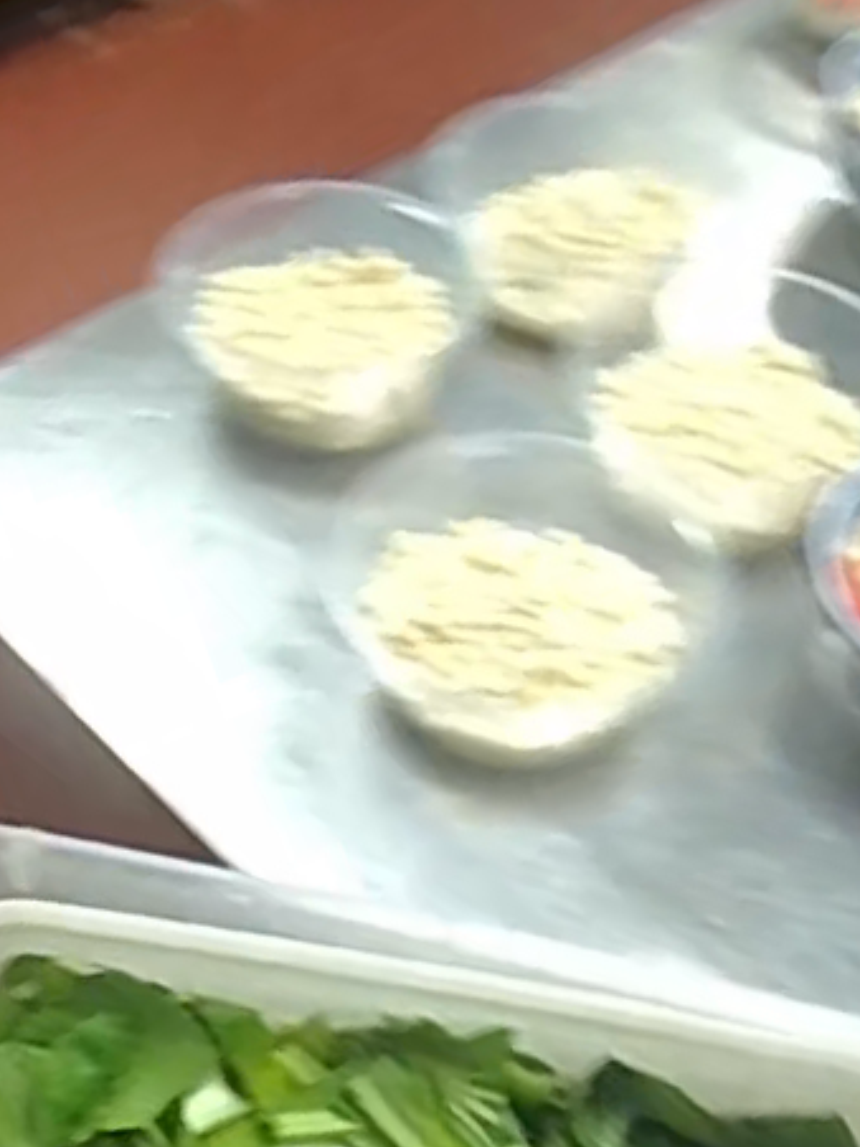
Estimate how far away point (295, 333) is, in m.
0.768
